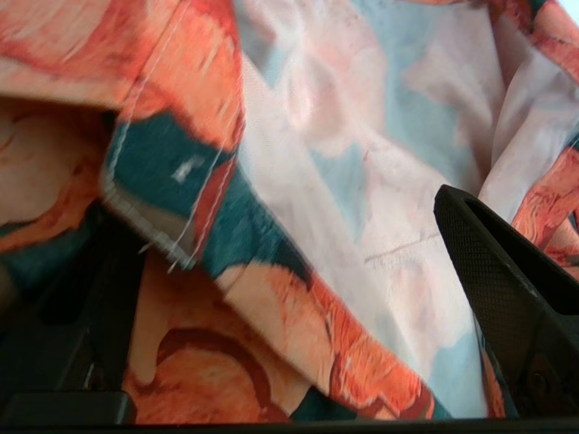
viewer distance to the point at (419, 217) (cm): 19.0
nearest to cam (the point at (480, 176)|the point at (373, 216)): point at (373, 216)
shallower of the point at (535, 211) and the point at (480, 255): point at (480, 255)
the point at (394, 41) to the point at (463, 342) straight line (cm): 15.2
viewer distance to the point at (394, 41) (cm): 20.6
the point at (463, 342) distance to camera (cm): 18.7
